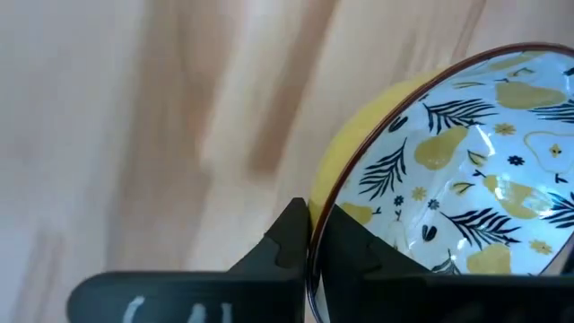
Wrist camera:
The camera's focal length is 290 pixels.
1. What distance is there between the spot at pixel column 436, row 226 and the spot at pixel column 558, row 76 in mm?
Straight line: 74mm.
2. Any idea how far the spot at pixel column 515, row 102 is from the spot at pixel column 469, row 46 in mm?
Somewhere around 92mm.
3. Looking at this photo, what's the depth of the spot at pixel column 436, row 226 in mm?
Somewhere near 137mm.
4. What is the depth value of the spot at pixel column 530, row 30 in mm?
Its depth is about 198mm.
5. Estimate depth: the spot at pixel column 493, row 234. Measure in mm.
It's about 135mm away.
6. depth check: the spot at pixel column 469, row 46 beyond the spot at pixel column 402, row 300? True or false?
True.
